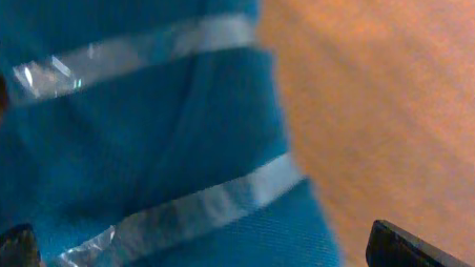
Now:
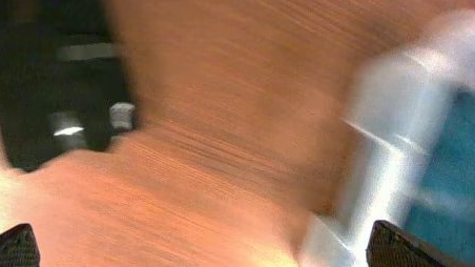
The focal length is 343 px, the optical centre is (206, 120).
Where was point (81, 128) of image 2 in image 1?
out of view
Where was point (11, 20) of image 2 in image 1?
out of view
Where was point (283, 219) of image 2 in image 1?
out of view
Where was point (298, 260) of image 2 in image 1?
out of view
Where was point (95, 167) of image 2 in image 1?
out of view
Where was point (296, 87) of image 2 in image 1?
out of view
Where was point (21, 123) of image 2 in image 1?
out of view
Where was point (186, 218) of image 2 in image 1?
out of view
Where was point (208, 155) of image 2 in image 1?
out of view
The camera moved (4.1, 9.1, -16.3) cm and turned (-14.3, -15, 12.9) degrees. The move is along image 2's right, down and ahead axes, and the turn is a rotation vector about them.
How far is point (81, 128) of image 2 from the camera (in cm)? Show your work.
Match in image 1: out of view, so can't triangulate
Depth by eye ≈ 31.3 cm
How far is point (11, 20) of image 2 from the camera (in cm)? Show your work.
Match in image 1: out of view, so can't triangulate
Depth by eye ≈ 30.3 cm
